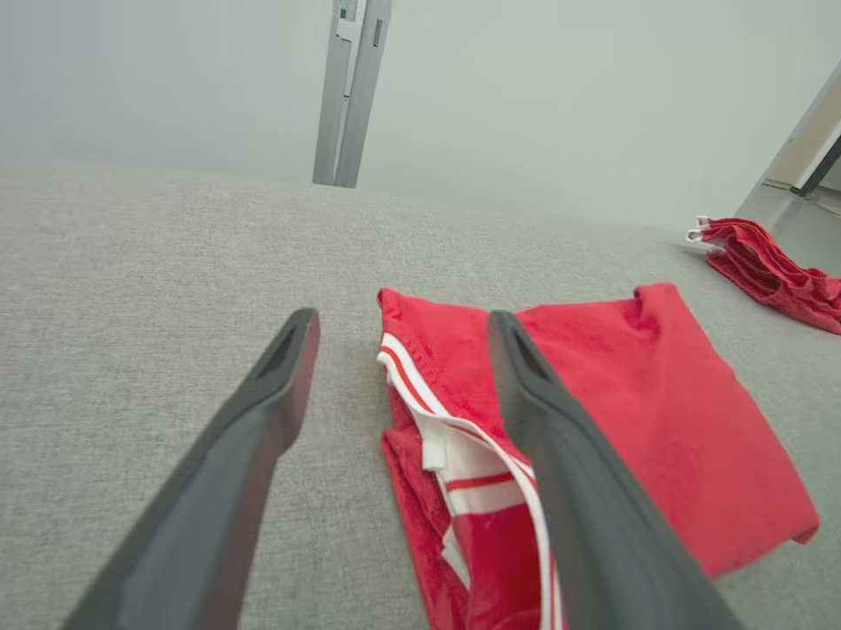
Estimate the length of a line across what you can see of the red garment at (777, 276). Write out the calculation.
Physical span ≈ 5.1 cm
Edges: (761, 302), (790, 258)
Apparent span = sqrt((790 - 761)^2 + (302 - 258)^2) = 53 px
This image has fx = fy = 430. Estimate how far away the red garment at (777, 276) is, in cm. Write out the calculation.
Distance = focal length * physical span / apparent span = 430 * 5.1 / 53 = 41.4 cm
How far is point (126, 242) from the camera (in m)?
0.269
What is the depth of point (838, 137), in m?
3.227
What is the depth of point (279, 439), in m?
0.079
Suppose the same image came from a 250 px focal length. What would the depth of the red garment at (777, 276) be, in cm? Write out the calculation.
Distance = focal length * physical span / apparent span = 250 * 5.1 / 53 = 24.1 cm
